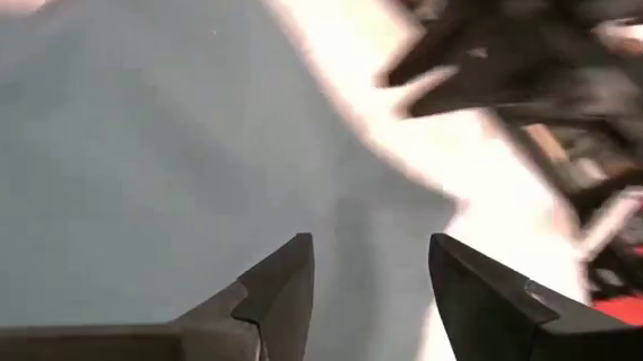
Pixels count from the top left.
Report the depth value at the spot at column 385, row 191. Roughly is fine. approx. 33 centimetres
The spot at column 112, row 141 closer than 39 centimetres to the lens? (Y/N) Y
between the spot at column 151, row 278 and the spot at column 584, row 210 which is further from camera the spot at column 584, row 210
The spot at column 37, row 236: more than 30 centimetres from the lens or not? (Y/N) N
